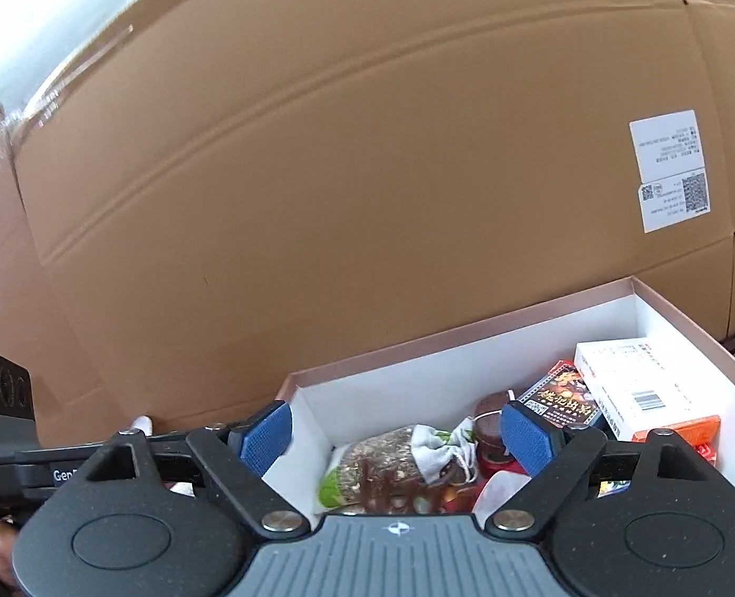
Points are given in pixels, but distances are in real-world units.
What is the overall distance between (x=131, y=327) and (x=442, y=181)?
313 mm

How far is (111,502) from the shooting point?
0.052 meters

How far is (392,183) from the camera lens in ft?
0.875

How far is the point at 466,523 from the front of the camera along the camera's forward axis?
55 mm

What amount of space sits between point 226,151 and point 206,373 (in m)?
0.200

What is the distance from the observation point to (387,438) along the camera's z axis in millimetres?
309

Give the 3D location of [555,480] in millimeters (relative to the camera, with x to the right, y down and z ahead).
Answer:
(35, 35, 63)

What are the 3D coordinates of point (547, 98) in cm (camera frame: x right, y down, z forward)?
(12.3, -14.2, 23.0)

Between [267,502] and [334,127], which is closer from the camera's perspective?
[267,502]

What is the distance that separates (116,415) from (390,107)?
1.447 ft

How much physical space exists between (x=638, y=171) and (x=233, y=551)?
0.327 m

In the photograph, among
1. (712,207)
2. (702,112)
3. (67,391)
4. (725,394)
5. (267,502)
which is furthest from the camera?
(67,391)

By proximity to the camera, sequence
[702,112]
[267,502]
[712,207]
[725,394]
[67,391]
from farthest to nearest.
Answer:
[67,391] > [712,207] > [702,112] > [725,394] > [267,502]

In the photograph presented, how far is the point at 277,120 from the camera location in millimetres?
257

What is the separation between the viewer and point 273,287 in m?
0.305

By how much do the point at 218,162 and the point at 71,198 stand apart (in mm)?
179

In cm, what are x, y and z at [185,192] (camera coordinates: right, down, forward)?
(-14.5, -8.4, 28.2)

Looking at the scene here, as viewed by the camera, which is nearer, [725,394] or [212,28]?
[725,394]

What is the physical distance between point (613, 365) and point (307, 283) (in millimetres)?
235

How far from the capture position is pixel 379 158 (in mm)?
260

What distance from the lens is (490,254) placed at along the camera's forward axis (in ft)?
0.916

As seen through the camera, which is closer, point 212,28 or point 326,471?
point 212,28

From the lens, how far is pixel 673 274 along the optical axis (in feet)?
0.869
